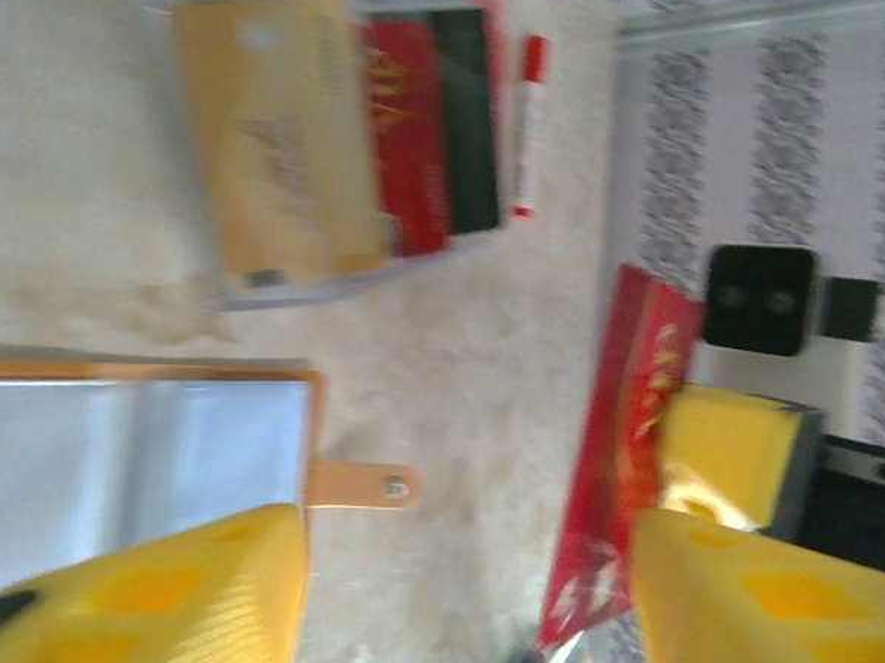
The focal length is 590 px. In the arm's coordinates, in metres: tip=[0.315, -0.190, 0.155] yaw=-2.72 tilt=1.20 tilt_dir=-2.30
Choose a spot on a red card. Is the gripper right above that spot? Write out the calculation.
Red card: at (626, 435)
Going straight down, the gripper lands: left of the picture
Error right in the picture ~ 0.054 m
Error up in the picture ~ 0.005 m
Picture right, in the arm's axes = (cos(yaw), sin(yaw)) = (cos(-2.72), sin(-2.72)) = (-0.912, -0.409)
Picture up, in the arm's axes = (-sin(yaw), cos(yaw)) = (0.409, -0.912)
Move = error right * picture right + error up * picture up = 0.054 * (-0.912, -0.409) + 0.005 * (0.409, -0.912) = (-0.047, -0.027) m
New position = tip + move = (0.315, -0.190) + (-0.047, -0.027) = (0.268, -0.217) m
Distance to move = sqrt((-0.047)**2 + (-0.027)**2) = 0.054 m
Lined up (within 0.02 m)? 0.054 >= 0.02, so no
